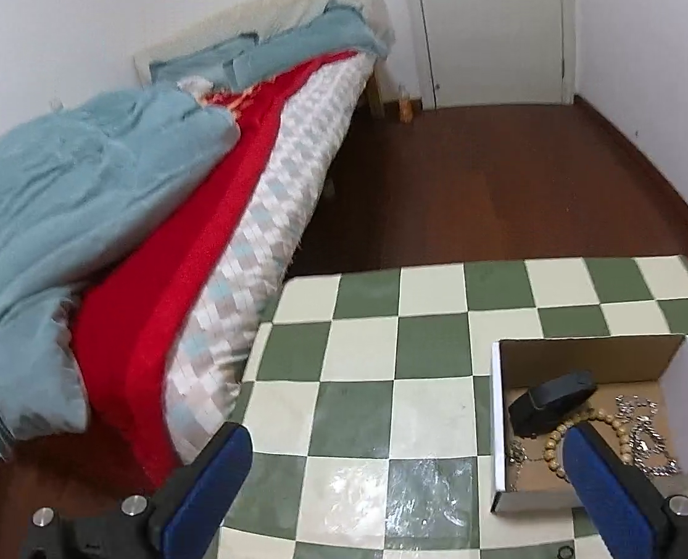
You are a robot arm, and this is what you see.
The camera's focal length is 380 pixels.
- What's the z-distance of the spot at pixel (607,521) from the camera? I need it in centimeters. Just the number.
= 6.1
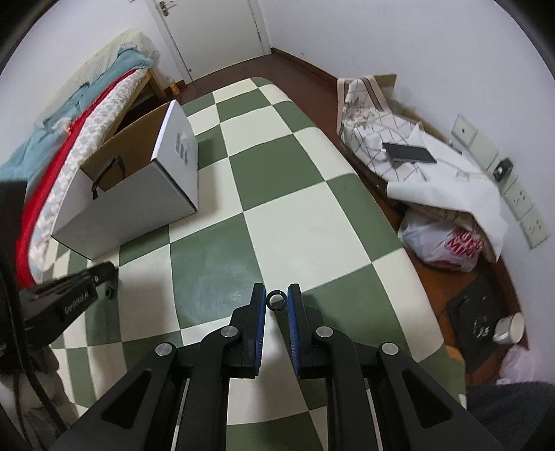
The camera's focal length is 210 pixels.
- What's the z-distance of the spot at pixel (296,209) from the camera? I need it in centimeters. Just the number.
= 17.2
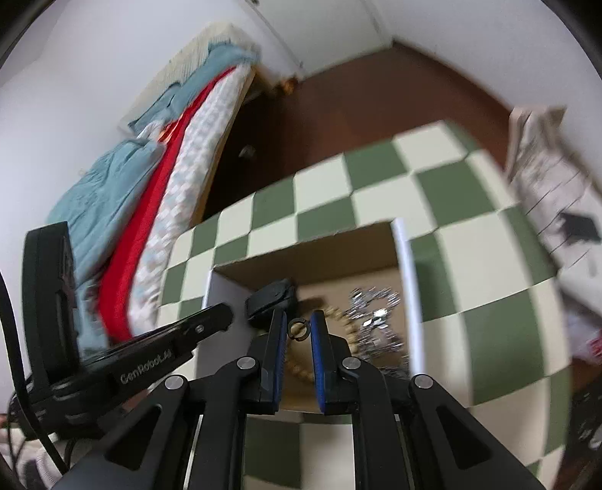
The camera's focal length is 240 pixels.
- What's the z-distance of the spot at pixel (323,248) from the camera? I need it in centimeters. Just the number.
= 18.5
